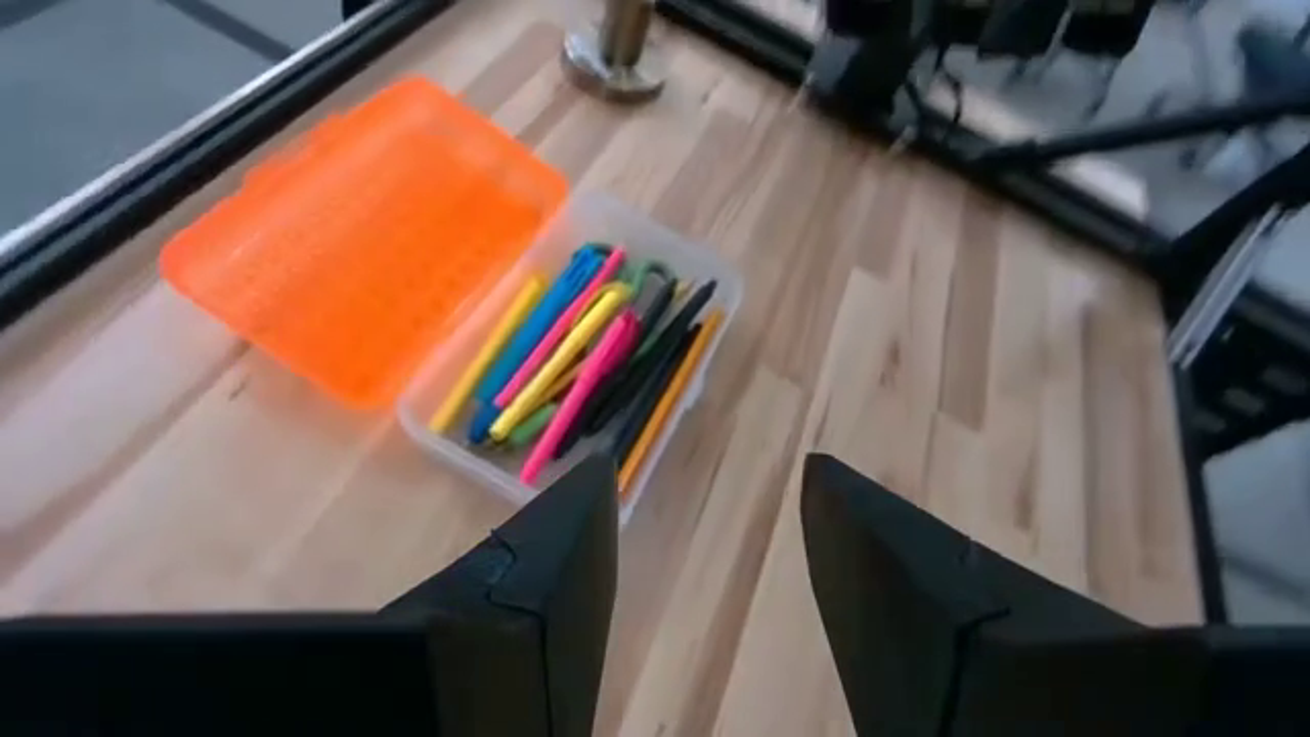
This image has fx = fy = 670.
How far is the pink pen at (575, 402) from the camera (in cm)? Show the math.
Real span ~ 12.2 cm
Edge pixels: (523, 479), (635, 315)
Apparent span = sqrt((635 - 523)**2 + (479 - 315)**2) = 199 px
Depth = focal length * real span / apparent span = 670 * 12.2 / 199 = 41.1 cm
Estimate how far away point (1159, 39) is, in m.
3.322
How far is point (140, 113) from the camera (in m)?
1.459
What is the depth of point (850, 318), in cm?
51.9
